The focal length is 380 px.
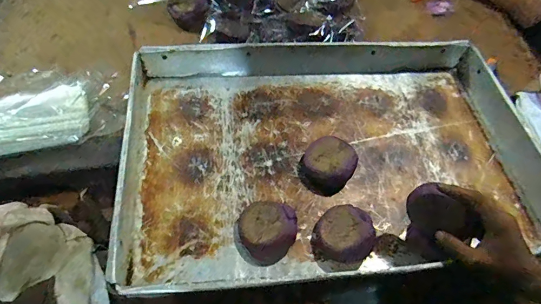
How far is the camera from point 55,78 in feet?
1.97

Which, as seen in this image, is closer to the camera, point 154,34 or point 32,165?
point 32,165

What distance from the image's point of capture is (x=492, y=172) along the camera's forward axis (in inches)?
24.76

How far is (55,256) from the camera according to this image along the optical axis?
1.472 ft

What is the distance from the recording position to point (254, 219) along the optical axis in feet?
1.67

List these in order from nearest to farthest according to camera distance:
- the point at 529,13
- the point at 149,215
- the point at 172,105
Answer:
the point at 149,215
the point at 172,105
the point at 529,13

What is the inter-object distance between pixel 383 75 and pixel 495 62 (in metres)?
0.31

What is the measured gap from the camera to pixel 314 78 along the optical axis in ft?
2.31

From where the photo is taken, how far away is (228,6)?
0.82 metres

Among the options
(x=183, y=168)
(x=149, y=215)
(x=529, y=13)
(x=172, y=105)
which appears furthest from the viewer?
(x=529, y=13)

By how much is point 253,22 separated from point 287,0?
87 millimetres

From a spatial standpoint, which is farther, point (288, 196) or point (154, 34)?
point (154, 34)

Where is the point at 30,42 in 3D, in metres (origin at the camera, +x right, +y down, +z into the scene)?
(-0.494, -0.226, 0.770)

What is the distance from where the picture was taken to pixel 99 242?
0.52 metres

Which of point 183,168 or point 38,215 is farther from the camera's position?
point 183,168

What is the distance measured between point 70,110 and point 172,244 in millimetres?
283

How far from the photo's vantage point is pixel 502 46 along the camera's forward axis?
0.89m

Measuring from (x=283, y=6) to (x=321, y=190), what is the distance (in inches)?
17.78

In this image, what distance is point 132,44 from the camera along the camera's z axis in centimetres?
79.4

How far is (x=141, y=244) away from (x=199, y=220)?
3.22 inches

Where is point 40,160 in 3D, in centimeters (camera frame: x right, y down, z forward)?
(-34.8, 1.2, 56.6)

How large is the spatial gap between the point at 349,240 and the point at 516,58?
2.200 feet

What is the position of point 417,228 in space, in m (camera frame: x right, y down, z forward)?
(0.193, 0.101, 0.498)
